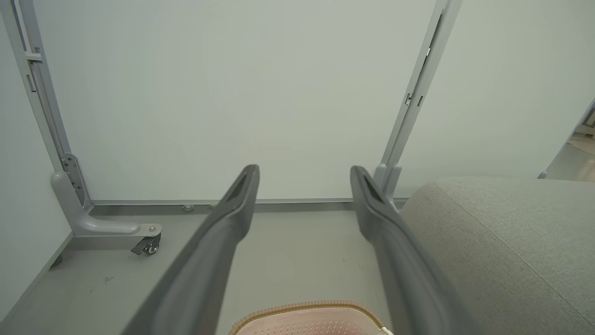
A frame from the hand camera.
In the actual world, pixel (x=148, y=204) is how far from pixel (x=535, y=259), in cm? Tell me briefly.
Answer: The 3D distance between pixel (x=148, y=204) and pixel (x=535, y=259) comes to 95.0 cm.
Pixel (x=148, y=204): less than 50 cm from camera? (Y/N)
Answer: N.
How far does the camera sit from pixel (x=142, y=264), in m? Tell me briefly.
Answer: Measured from the camera, pixel (x=142, y=264) is 0.597 m away.
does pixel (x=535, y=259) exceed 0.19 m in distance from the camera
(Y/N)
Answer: Y.
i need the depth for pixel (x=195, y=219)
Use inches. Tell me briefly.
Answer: The distance from the camera to pixel (x=195, y=219) is 30.2 in.
